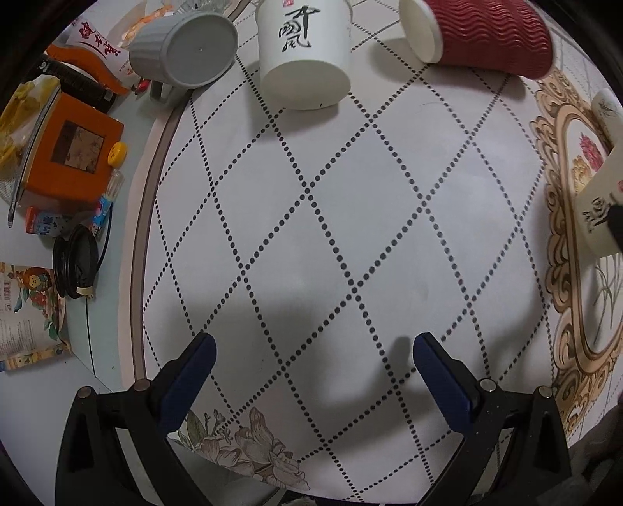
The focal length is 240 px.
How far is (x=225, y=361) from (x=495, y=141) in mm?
243

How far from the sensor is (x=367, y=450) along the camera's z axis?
4.82 inches

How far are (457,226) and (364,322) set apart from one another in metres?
0.08

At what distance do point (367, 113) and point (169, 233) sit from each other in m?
0.17

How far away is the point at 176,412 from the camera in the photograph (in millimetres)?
64

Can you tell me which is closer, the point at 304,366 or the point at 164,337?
the point at 304,366

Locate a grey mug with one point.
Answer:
(183, 51)

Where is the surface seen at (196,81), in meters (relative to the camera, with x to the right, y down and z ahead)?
(-0.103, -0.162, 0.144)

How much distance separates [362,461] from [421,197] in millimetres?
179

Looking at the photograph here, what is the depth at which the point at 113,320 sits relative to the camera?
0.600ft

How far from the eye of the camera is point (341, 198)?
0.441 feet

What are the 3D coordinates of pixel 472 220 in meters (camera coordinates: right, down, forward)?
(0.095, -0.026, 0.117)

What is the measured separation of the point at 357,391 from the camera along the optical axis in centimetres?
12.7

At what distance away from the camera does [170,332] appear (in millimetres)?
158

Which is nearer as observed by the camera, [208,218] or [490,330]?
[490,330]

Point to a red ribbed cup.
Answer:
(487,35)

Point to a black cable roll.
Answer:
[76, 261]

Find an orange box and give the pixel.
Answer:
(72, 150)

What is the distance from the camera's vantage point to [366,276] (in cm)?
13.0

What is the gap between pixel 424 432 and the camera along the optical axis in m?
0.12
